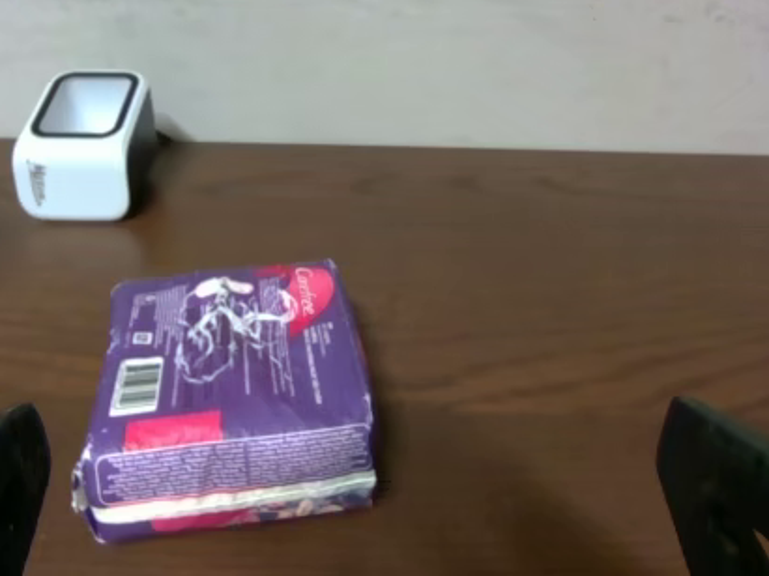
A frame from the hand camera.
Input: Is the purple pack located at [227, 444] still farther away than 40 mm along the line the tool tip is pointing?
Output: yes
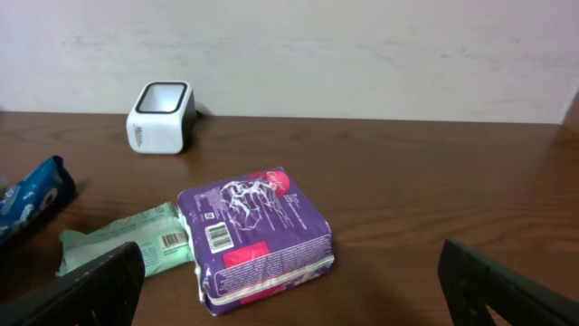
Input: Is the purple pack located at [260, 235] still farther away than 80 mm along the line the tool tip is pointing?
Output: yes
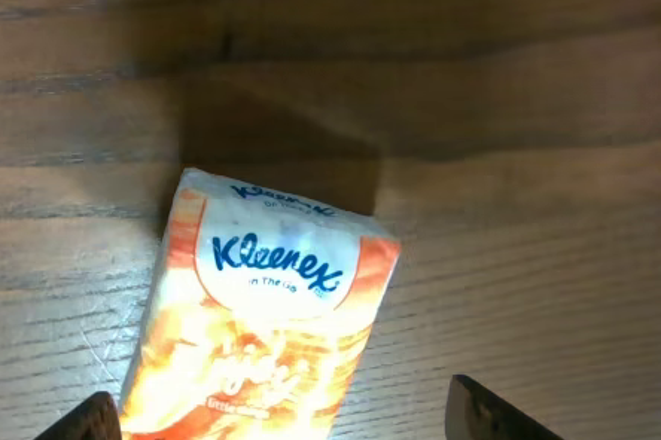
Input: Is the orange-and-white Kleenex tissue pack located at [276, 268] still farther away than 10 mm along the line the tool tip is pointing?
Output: yes
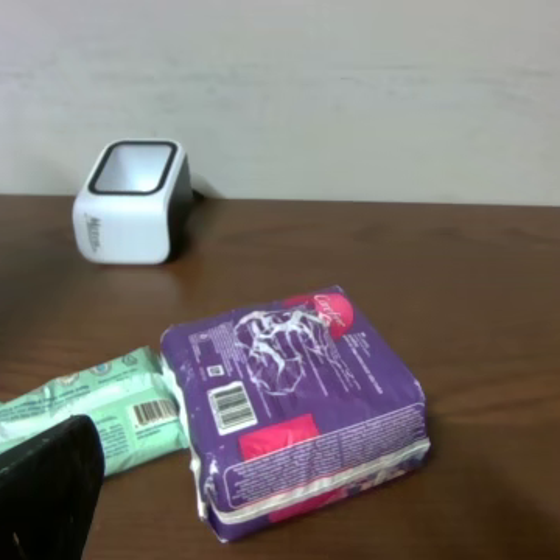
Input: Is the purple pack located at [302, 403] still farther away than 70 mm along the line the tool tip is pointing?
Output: yes
